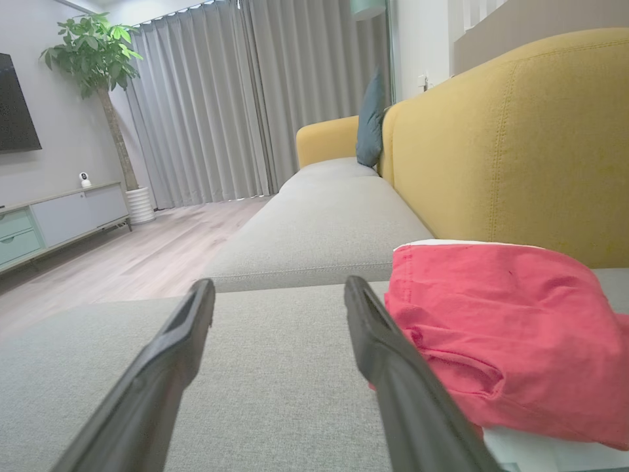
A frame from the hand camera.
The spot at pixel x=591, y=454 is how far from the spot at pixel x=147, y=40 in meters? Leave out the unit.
4.56
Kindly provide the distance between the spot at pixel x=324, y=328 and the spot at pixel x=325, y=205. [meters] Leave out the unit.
0.73
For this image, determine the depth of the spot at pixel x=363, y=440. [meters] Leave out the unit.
0.22
